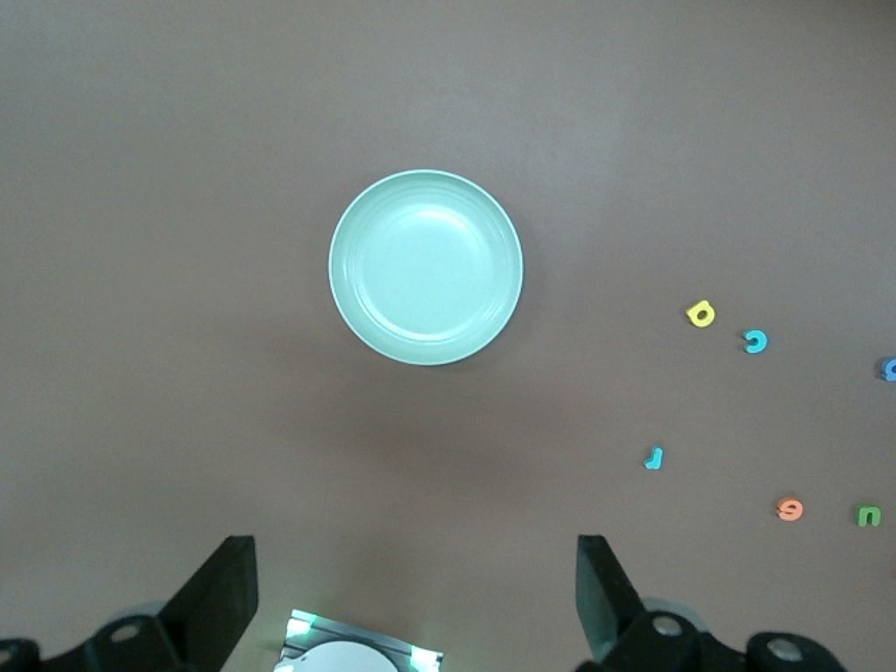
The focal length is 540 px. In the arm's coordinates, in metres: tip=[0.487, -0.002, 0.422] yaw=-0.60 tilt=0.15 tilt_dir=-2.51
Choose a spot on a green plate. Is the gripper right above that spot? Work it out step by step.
Green plate: at (424, 251)
Spot straight below the gripper: (462, 309)
Error right in the picture ~ -0.038 m
Error up in the picture ~ 0.061 m
Picture right, in the arm's axes = (cos(yaw), sin(yaw)) = (cos(-0.60), sin(-0.60)) = (0.825, -0.565)
Picture up, in the arm's axes = (-sin(yaw), cos(yaw)) = (0.565, 0.825)
Move = error right * picture right + error up * picture up = -0.038 * (0.825, -0.565) + 0.061 * (0.565, 0.825) = (0.003, 0.072) m
New position = tip + move = (0.487, -0.002) + (0.003, 0.072) = (0.490, 0.070) m
Length of the move = sqrt(0.003**2 + 0.072**2) = 0.072 m
Lined up (within 0.02 m)? 0.072 >= 0.02, so no
